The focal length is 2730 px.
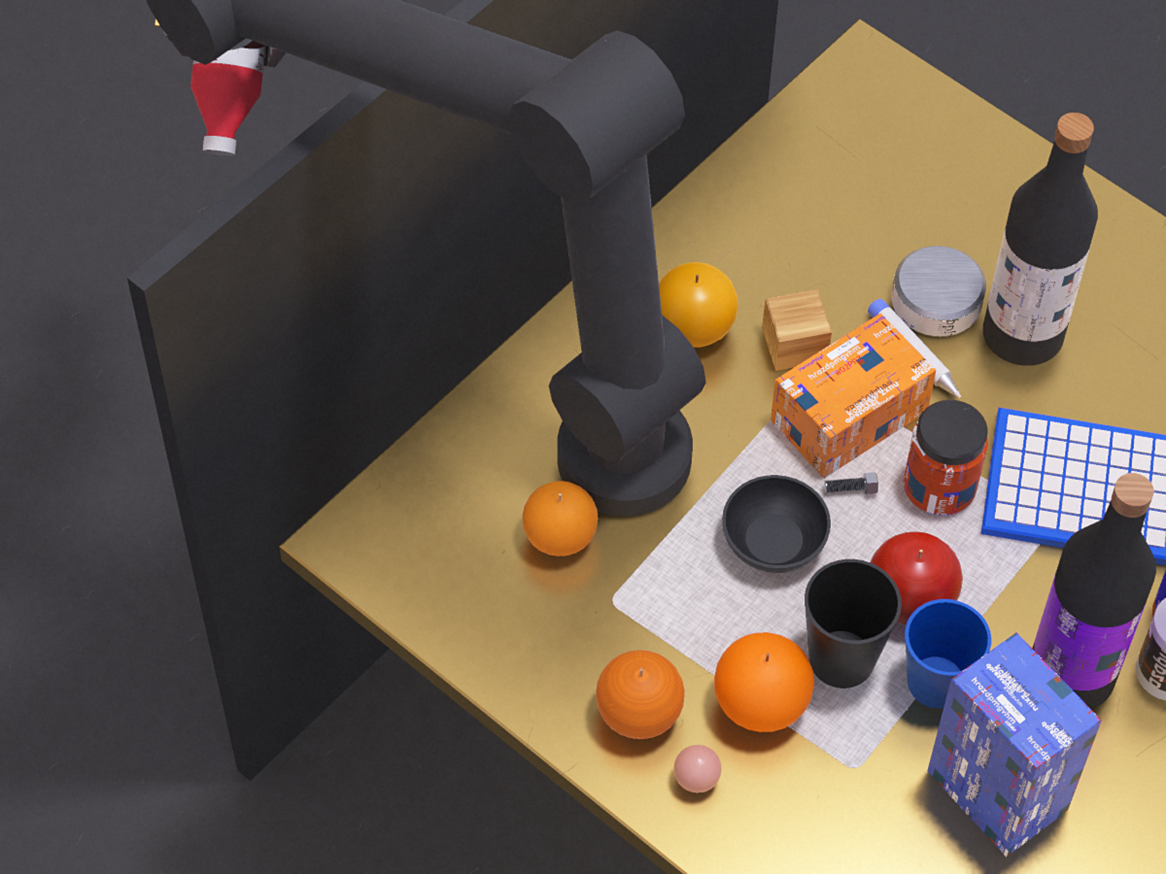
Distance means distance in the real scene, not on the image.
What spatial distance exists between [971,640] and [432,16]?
0.690 m

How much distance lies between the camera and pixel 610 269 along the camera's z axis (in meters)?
2.183

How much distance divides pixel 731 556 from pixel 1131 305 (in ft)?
1.544

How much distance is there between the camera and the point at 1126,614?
7.175 feet

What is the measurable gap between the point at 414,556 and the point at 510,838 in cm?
62.1

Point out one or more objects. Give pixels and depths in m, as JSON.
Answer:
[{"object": "bottle", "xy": [1044, 252], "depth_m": 2.373}, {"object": "ball", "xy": [698, 768], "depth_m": 2.253}]

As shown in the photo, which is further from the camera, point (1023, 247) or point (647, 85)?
point (1023, 247)

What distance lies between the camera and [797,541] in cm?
240.9

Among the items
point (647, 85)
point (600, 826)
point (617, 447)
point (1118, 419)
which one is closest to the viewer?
point (647, 85)

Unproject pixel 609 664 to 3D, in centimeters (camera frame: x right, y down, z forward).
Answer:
(2.2, 19.1, 228.6)

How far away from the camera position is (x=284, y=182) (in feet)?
7.433

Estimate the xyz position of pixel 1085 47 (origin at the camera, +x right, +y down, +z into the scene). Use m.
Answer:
(0.650, -0.504, 3.532)

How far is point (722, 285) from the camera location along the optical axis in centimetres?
248.3

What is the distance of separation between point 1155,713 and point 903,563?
9.89 inches

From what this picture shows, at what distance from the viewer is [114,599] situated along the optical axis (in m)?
3.080

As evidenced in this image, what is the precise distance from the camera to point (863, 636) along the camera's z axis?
235.3 centimetres

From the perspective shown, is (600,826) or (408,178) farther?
(600,826)

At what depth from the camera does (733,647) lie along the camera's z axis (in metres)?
2.284
